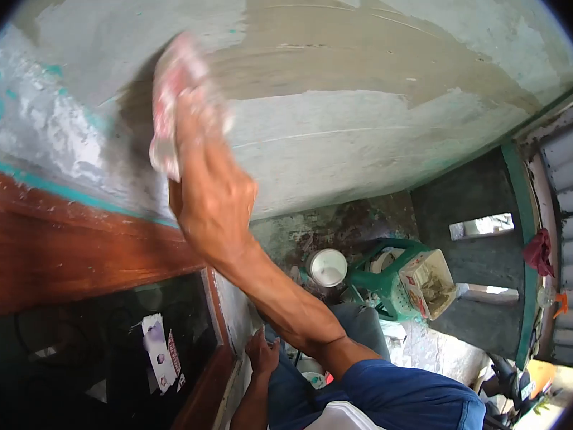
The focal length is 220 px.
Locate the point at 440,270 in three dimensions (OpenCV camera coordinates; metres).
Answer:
(0.618, 0.219, 0.706)

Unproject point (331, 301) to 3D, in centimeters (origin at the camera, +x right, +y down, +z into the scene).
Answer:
(26.1, 49.5, 119.1)

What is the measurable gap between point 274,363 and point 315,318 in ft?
1.380

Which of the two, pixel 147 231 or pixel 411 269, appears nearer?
pixel 147 231

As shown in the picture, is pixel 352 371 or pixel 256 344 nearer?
pixel 352 371

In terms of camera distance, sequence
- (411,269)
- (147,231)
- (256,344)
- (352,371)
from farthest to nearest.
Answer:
(411,269)
(256,344)
(147,231)
(352,371)

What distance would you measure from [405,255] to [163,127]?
1.000 metres

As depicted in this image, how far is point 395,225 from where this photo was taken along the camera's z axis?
131.4 cm

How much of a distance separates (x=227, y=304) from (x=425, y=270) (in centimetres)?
80.6

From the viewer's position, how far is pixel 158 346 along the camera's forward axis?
0.887 ft

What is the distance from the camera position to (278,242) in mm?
1244

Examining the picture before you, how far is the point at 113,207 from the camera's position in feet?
0.744

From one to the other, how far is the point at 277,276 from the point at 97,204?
0.818 feet

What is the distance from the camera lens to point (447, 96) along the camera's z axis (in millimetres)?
287

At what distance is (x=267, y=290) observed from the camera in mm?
254

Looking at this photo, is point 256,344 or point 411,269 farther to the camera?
point 411,269

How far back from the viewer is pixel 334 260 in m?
1.040

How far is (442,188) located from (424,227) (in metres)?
0.296

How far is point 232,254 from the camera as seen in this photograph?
0.225 meters

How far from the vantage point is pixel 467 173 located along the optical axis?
0.899 meters

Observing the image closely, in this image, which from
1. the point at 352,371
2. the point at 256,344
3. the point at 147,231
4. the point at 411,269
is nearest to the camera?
the point at 352,371

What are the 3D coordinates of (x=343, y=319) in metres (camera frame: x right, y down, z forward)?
(0.225, 0.407, 0.779)

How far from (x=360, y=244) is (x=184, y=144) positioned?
124.5cm
